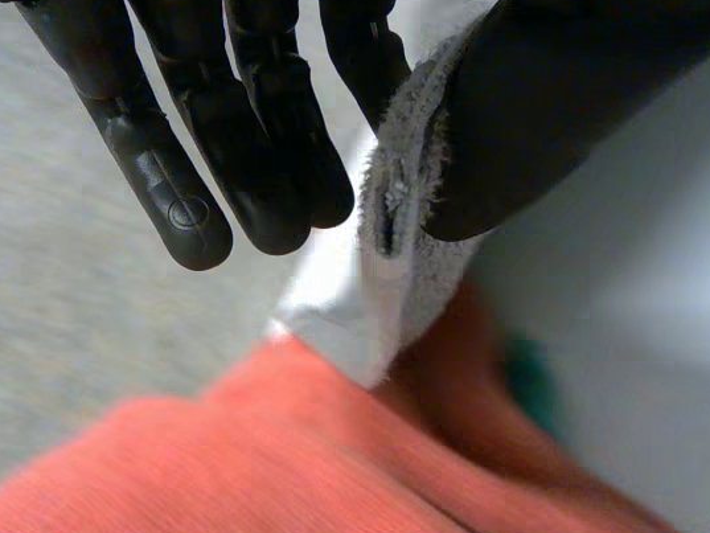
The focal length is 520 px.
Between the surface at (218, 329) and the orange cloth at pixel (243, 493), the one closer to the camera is the orange cloth at pixel (243, 493).
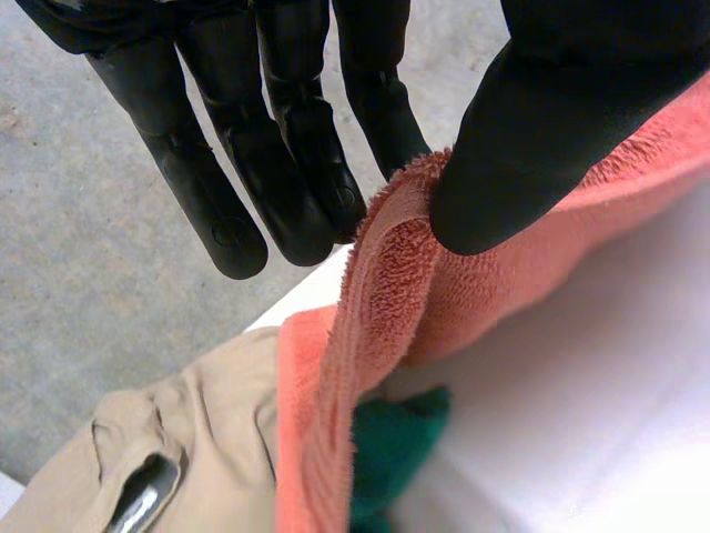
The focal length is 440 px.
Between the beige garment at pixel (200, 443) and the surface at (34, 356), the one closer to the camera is the beige garment at pixel (200, 443).
